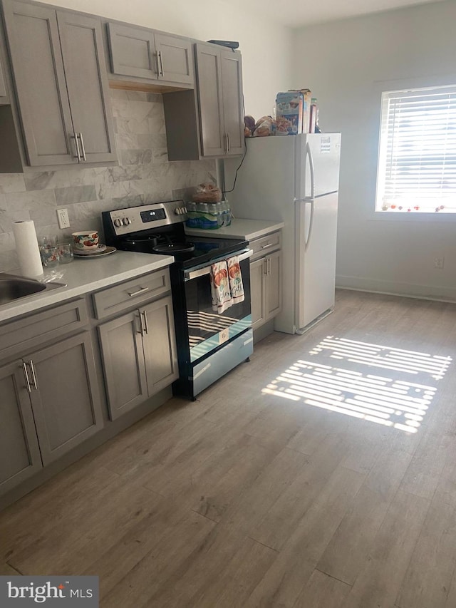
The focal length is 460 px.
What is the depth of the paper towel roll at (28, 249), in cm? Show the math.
Edge pixels: (22, 220), (33, 278)
Physical size ≈ 28.1 cm
Size in pixels = √((33 - 22)² + (278 - 220)²) = 59 px
Distance from the camera = focal length · physical size / size in pixels = 460 · 28.1 / 59 = 219.1 cm
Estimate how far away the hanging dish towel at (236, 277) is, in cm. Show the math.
Edge pixels: (232, 256), (239, 303)
Physical size ≈ 30.2 cm
Size in pixels = √((239 - 232)² + (303 - 256)²) = 48 px
Distance from the camera = focal length · physical size / size in pixels = 460 · 30.2 / 48 = 289.4 cm
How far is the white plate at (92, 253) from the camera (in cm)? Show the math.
Edge pixels: (73, 256), (116, 249)
Physical size ≈ 24.9 cm
Size in pixels = √((116 - 73)² + (256 - 249)²) = 44 px
Distance from the camera = focal length · physical size / size in pixels = 460 · 24.9 / 44 = 260.3 cm
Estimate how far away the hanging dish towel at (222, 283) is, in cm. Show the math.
Edge pixels: (216, 262), (223, 312)
Physical size ≈ 31.0 cm
Size in pixels = √((223 - 216)² + (312 - 262)²) = 50 px
Distance from the camera = focal length · physical size / size in pixels = 460 · 31.0 / 50 = 285.2 cm
